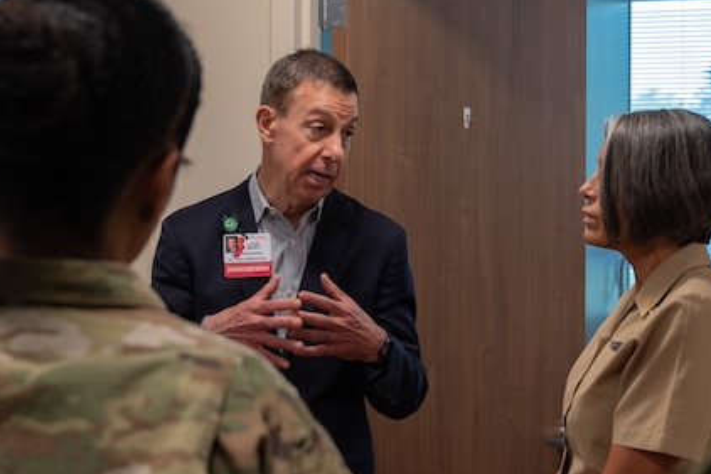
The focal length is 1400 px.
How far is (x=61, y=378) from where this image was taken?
104 centimetres

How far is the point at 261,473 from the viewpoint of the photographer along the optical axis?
41.7 inches

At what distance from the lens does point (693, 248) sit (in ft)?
7.46

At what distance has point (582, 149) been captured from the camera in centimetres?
400

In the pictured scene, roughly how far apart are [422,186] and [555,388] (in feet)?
2.24

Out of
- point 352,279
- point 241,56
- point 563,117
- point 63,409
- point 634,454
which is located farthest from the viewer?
point 563,117

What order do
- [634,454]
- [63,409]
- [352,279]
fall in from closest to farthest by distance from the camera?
1. [63,409]
2. [634,454]
3. [352,279]

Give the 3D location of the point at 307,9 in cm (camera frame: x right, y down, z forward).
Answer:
(-11, -52, 324)

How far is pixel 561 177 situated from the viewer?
3.85 metres

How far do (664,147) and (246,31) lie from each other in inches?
49.6

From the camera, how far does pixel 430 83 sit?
3504 millimetres

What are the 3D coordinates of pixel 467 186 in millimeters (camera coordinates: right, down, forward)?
(285, -129, 3570)

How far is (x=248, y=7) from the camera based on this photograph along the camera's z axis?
324 centimetres

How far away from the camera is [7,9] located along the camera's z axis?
1090 millimetres

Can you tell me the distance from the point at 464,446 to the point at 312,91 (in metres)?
1.18

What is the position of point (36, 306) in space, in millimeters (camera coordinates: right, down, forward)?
(-239, 52, 1081)

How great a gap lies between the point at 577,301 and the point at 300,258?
4.24ft

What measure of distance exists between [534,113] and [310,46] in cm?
82

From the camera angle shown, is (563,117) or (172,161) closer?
(172,161)

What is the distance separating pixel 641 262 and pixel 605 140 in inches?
8.7

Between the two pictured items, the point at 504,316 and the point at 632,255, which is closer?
the point at 632,255

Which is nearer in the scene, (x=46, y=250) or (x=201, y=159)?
(x=46, y=250)

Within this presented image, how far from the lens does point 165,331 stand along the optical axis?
1.09 metres
